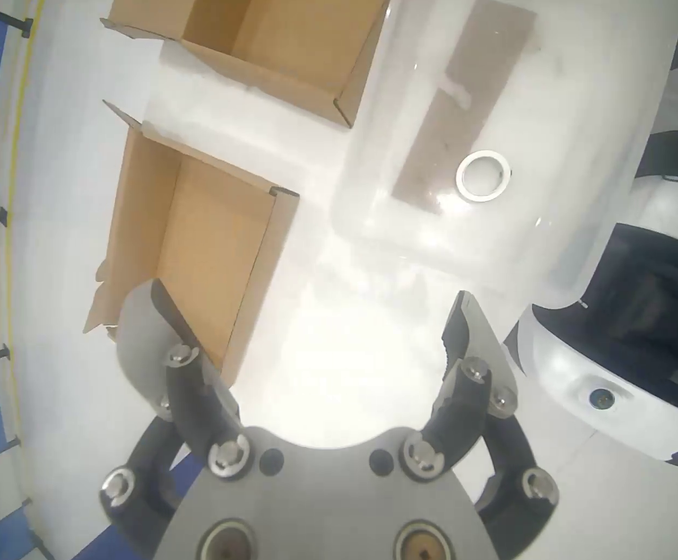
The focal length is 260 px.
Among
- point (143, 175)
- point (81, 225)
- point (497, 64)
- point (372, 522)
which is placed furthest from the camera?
point (81, 225)

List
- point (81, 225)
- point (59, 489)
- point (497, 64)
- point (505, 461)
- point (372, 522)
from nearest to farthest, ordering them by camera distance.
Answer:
1. point (372, 522)
2. point (505, 461)
3. point (497, 64)
4. point (81, 225)
5. point (59, 489)

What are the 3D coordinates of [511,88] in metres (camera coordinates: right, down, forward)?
(0.169, -0.187, 0.246)

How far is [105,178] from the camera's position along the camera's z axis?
4.572ft

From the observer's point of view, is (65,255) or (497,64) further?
(65,255)

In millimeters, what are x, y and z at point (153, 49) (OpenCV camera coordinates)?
(-919, -1150, 1169)

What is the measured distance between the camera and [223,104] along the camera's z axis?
0.344 meters

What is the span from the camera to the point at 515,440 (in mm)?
75

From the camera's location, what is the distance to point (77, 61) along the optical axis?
1.345m

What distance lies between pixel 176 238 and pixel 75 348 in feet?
7.404

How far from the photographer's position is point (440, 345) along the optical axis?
0.993 feet

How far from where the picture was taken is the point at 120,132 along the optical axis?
130.8cm

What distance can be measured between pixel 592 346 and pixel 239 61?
82.3cm

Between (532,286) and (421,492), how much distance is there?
280 mm

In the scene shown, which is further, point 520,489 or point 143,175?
point 143,175

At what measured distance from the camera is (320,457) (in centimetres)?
6.0

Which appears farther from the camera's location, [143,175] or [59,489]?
[59,489]

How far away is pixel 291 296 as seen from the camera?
35.6 centimetres

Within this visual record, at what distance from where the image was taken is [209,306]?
40.0cm

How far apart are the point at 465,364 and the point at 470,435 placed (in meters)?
0.022

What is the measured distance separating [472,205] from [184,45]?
1.209 ft

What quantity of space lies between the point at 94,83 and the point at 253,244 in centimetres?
194.4

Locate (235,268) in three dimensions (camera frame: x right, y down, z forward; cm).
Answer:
(-15.1, -1.7, 37.4)
